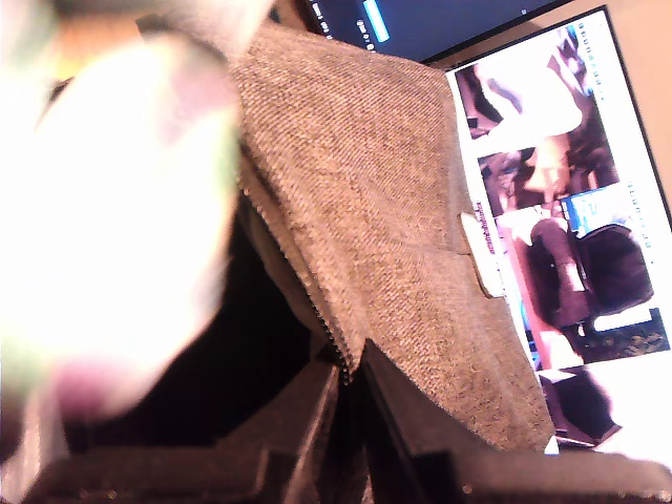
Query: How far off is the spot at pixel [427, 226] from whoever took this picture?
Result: 168 mm.
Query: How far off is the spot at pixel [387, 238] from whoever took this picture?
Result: 144 mm.
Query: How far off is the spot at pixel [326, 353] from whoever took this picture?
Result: 114 mm.
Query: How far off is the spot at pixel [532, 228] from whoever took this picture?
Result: 534 mm.
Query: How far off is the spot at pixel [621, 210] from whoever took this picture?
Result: 508 mm.
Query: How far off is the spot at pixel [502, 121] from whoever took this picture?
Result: 542 mm.
